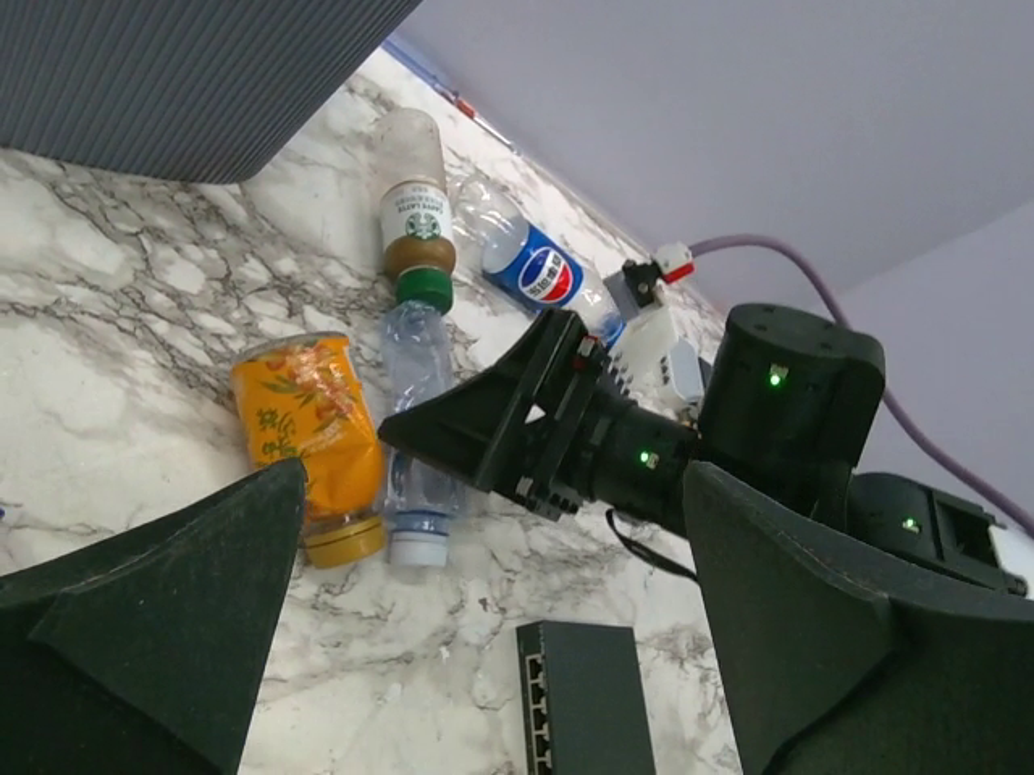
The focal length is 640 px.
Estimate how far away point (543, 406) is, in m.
0.318
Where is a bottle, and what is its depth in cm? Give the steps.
Position in the image: (537, 273)
Edge pixels: (511, 294), (555, 243)
Apparent span = sqrt((555 - 511)**2 + (294 - 243)**2) = 67 px
Real span ~ 5.9 cm
Distance from the camera = focal length * real span / apparent span = 640 * 5.9 / 67 = 56.4 cm
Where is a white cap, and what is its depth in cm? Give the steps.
Position in the image: (414, 549)
Edge pixels: (390, 548), (446, 548)
Apparent span = 446 - 390 = 56 px
Real span ~ 3.2 cm
Distance from the camera = focal length * real span / apparent span = 640 * 3.2 / 56 = 36.6 cm
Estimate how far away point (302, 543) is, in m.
0.334
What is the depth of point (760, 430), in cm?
27.7
